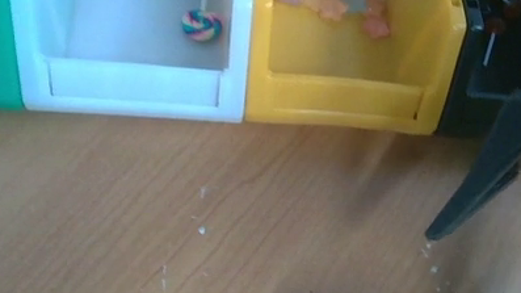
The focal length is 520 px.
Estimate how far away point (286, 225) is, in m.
0.312
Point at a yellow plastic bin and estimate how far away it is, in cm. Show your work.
Location: (323, 78)
Opposite edges: (255, 8), (465, 17)
Size in the image = sqrt((465 - 255)^2 + (17 - 8)^2) = 210 px
Real size ≈ 12.0 cm
Distance from the camera = focal length * real size / size in the image = 520 * 12.0 / 210 = 29.7 cm
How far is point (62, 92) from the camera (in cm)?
27.8
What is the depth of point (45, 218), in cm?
28.7
